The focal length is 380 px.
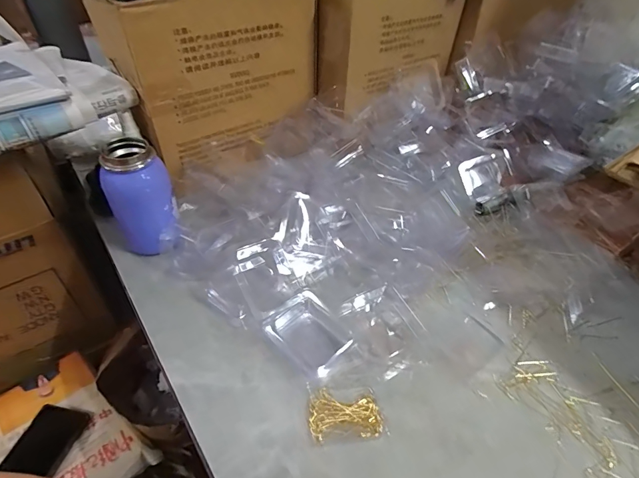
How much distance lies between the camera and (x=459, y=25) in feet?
2.306

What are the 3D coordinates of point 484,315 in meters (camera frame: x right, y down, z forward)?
(0.208, 0.096, 0.471)

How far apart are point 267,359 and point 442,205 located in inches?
13.78

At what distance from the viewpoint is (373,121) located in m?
0.603

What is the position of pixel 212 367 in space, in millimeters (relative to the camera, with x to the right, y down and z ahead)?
(-115, 139, 413)

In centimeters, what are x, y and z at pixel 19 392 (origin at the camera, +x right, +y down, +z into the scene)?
(-49.8, 25.6, 65.5)

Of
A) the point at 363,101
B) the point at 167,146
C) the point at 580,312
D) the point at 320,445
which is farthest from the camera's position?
the point at 363,101

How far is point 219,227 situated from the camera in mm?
536

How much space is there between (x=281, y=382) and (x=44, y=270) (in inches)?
18.46

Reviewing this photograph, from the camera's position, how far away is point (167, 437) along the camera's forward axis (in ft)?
2.047

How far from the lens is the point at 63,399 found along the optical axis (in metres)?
0.651

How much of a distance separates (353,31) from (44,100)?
410mm

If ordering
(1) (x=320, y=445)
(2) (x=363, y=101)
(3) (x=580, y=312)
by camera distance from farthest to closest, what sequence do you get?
(2) (x=363, y=101)
(3) (x=580, y=312)
(1) (x=320, y=445)

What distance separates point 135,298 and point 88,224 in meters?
0.209

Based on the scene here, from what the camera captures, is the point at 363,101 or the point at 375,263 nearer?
the point at 375,263

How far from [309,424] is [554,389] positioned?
26.6 cm

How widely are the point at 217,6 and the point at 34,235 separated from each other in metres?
0.421

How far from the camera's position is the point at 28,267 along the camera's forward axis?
60.7 cm

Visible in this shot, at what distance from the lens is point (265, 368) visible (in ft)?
1.347

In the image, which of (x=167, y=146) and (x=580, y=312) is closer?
(x=580, y=312)

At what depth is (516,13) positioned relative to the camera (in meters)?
0.738

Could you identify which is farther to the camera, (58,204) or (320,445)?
(58,204)

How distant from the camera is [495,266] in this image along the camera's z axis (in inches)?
20.37
